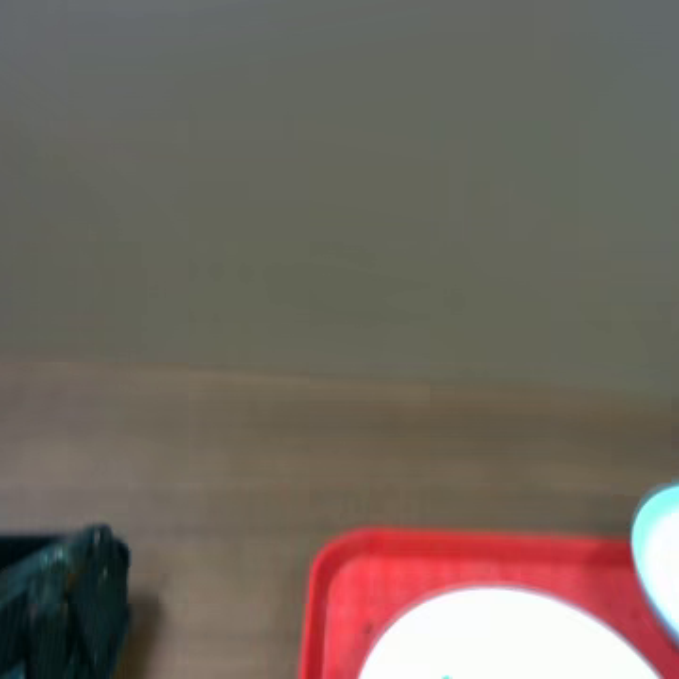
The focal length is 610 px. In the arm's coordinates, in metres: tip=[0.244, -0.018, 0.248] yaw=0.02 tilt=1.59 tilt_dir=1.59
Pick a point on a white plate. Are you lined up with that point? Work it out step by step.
White plate: at (487, 632)
Going straight down, the gripper lands: below the picture
Gap right in the picture ≈ 0.075 m
Gap up in the picture ≈ 0.201 m
Picture right, in the arm's axes = (cos(yaw), sin(yaw)) = (cos(0.02), sin(0.02)) = (1.000, 0.020)
Picture up, in the arm's axes = (-sin(yaw), cos(yaw)) = (-0.020, 1.000)
Move = gap right · picture right + gap up · picture up = 0.075 · (1.000, 0.020) + 0.201 · (-0.020, 1.000) = (0.071, 0.203) m
Target = tip + move = (0.244, -0.018) + (0.071, 0.203) = (0.315, 0.185) m
Distance to move = √(0.071² + 0.203²) = 0.215 m
Lined up (within 0.02 m)? 0.215 ≥ 0.02, so no
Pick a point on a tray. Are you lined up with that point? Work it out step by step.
Tray: at (381, 566)
Going straight down, the gripper lands: below the picture
Gap right in the picture ≈ 0.005 m
Gap up in the picture ≈ 0.253 m
Picture right, in the arm's axes = (cos(yaw), sin(yaw)) = (cos(0.02), sin(0.02)) = (1.000, 0.020)
Picture up, in the arm's axes = (-sin(yaw), cos(yaw)) = (-0.020, 1.000)
Move = gap right · picture right + gap up · picture up = 0.005 · (1.000, 0.020) + 0.253 · (-0.020, 1.000) = (0.000, 0.253) m
Target = tip + move = (0.244, -0.018) + (0.000, 0.253) = (0.244, 0.235) m
Distance to move = √(0.000² + 0.253²) = 0.253 m
Lined up (within 0.02 m)? 0.253 ≥ 0.02, so no
